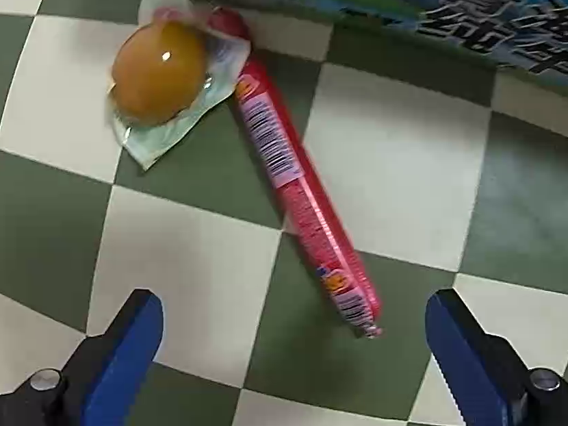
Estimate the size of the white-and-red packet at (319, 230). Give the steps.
Physical span ≈ 12.1 cm
Endpoints: (242, 71), (371, 335)
Span in pixels = sqrt((371 - 242)^2 + (335 - 71)^2) = 294 px
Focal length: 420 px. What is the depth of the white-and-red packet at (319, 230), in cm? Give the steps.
Depth = focal length * physical span / span in pixels = 420 * 12.1 / 294 = 17.3 cm
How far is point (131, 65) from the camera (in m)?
0.160
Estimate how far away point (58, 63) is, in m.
0.186
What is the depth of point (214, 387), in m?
0.169
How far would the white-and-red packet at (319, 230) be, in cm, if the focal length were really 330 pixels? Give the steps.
Depth = focal length * physical span / span in pixels = 330 * 12.1 / 294 = 13.6 cm
